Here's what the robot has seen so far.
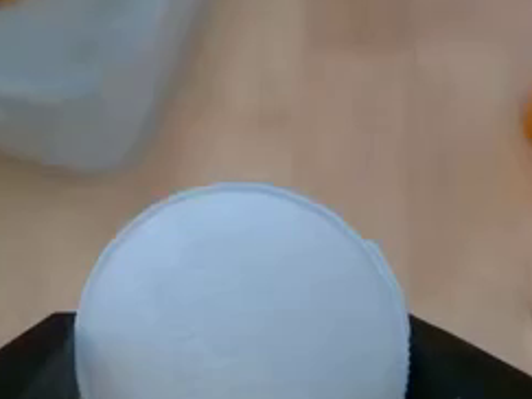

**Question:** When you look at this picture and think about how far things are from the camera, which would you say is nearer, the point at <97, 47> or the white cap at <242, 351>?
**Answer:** The white cap at <242, 351>

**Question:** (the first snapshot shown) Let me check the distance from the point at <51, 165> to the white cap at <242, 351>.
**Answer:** 21.6 cm

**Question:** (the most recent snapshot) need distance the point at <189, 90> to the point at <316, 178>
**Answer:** 6.4 cm

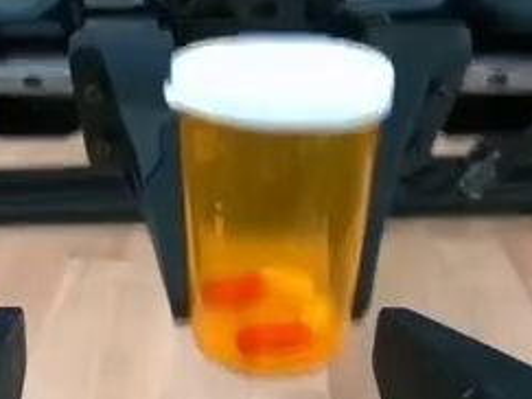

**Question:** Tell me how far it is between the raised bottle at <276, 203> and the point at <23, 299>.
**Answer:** 37.9 cm

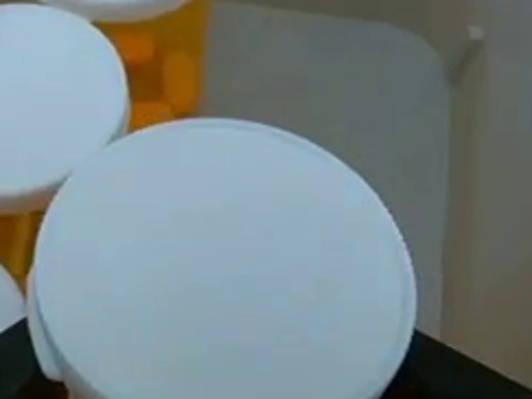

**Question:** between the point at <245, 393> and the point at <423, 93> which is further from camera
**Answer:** The point at <423, 93>

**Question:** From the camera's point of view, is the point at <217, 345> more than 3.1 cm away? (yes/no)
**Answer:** Yes

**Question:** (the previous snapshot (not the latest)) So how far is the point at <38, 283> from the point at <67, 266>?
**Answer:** 2.7 cm

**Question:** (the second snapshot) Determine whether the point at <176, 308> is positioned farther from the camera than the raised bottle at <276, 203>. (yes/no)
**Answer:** Yes

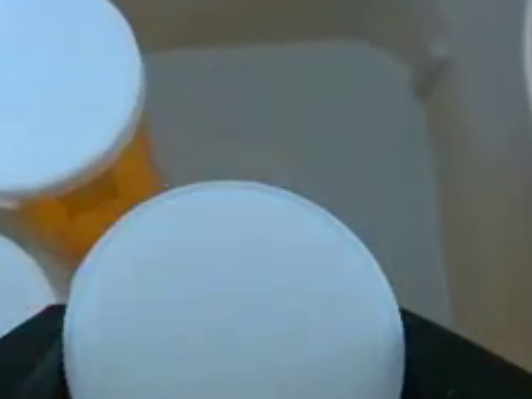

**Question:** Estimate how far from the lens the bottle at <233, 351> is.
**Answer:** 9.0 cm

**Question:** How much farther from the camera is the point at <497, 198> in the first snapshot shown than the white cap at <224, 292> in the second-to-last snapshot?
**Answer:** 19.8 cm

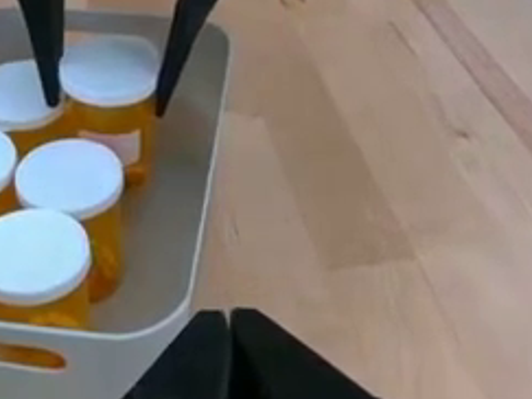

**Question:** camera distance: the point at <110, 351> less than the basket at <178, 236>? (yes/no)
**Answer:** Yes

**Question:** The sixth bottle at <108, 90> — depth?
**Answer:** 29.8 cm

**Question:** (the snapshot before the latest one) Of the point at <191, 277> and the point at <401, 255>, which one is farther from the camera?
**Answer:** The point at <401, 255>

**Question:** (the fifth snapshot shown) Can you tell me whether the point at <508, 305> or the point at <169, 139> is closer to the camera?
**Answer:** The point at <508, 305>

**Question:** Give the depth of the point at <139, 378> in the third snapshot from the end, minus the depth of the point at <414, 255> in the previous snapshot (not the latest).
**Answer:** -10.7 cm

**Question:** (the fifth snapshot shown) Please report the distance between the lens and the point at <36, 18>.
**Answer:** 28.5 cm

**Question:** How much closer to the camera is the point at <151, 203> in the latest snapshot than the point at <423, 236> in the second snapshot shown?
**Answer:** 18.5 cm

